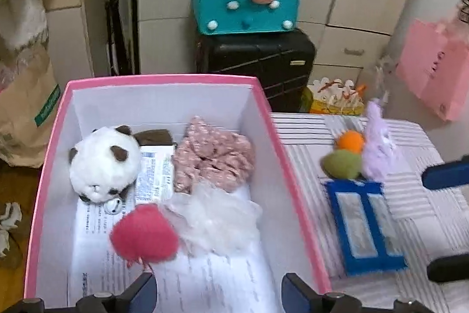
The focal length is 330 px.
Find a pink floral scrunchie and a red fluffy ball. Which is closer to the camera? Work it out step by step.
Pink floral scrunchie: pixel (214, 158), depth ~ 34.6 cm
Red fluffy ball: pixel (145, 238), depth ~ 29.1 cm
Compare the depths: 29.1 < 34.6
Closer: red fluffy ball
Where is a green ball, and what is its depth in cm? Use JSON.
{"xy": [342, 164], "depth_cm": 37.9}
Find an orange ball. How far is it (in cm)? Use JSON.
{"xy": [351, 141], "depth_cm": 40.2}
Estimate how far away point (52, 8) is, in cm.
84.9
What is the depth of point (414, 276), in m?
0.332
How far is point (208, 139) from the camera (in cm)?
34.2
